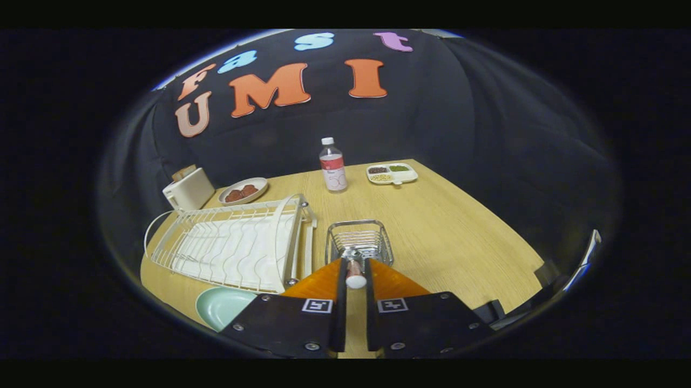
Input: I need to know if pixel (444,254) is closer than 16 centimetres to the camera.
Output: No
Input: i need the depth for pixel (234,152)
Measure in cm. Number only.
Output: 59.4
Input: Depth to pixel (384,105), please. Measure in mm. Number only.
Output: 568
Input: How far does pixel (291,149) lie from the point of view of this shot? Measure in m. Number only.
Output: 0.629
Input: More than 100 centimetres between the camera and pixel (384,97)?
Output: No
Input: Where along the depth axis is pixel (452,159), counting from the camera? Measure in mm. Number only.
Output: 708
